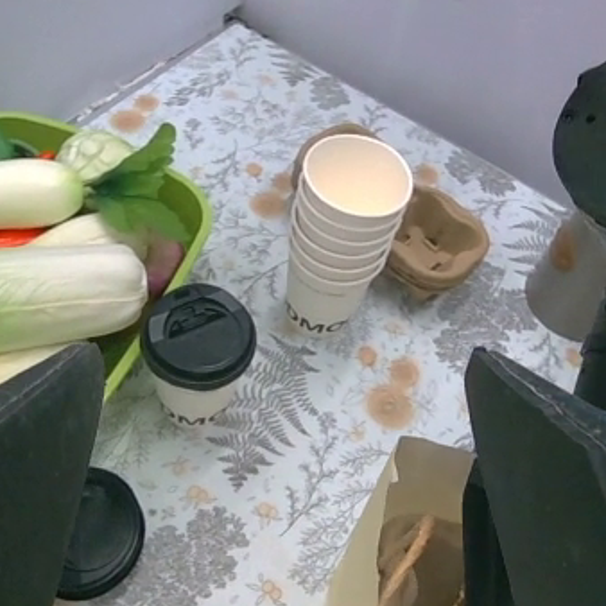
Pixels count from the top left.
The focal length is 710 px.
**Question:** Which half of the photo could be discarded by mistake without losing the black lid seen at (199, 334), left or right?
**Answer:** right

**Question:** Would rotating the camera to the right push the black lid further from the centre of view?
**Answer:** yes

